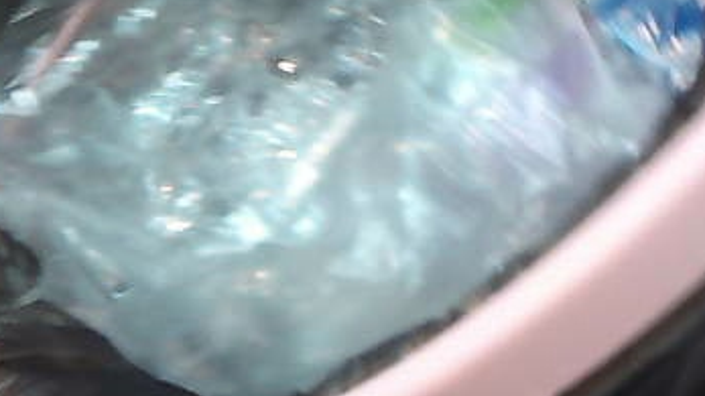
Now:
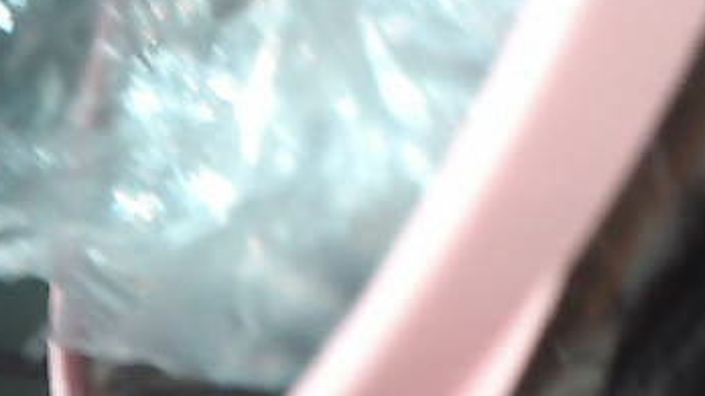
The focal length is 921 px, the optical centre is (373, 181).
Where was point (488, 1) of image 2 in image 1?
[502, 153]
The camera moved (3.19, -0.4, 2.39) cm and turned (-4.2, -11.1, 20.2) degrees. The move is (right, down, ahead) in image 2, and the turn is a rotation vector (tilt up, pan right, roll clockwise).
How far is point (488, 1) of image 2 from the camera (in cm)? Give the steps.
Match in image 1: (502, 153)
Lens distortion: small
With the camera's turn undone = (502, 153) rotated by (4.2, 11.1, -20.2) degrees = (658, 6)
Parallax in x = 658 − 488 = 170 px
Pixels from centre = 658 − 373 = 285 px
Depth = (focal length × move right − pixels from centre × move ahead) / parallax = (921 × 3.19 − 285 × 2.39) / 170 = (2937.99 − 681.15) / 170 = 2256.84 / 170 = 13.3 cm
